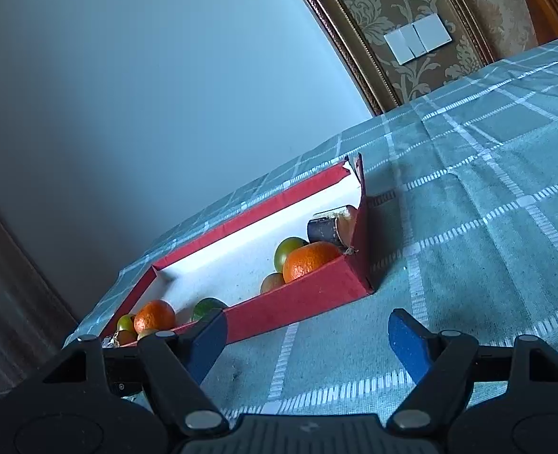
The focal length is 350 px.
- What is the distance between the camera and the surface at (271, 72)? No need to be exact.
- approx. 887 millimetres
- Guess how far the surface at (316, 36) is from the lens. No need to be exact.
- approx. 849 millimetres
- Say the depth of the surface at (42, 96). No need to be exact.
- approx. 907 millimetres
